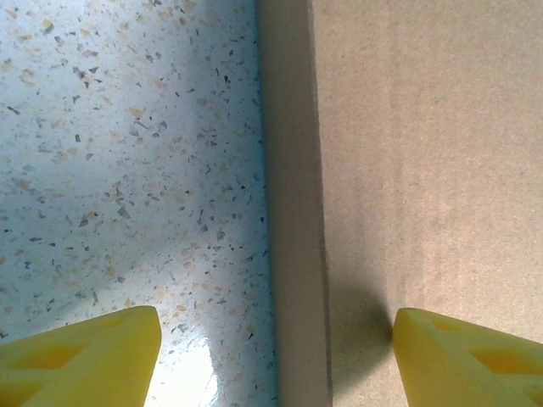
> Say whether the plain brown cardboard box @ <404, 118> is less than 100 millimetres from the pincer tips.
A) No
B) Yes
B
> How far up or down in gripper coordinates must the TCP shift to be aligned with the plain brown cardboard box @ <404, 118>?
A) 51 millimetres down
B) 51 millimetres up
B
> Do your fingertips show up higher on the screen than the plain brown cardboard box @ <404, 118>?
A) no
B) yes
A
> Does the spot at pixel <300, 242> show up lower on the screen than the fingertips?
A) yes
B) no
B
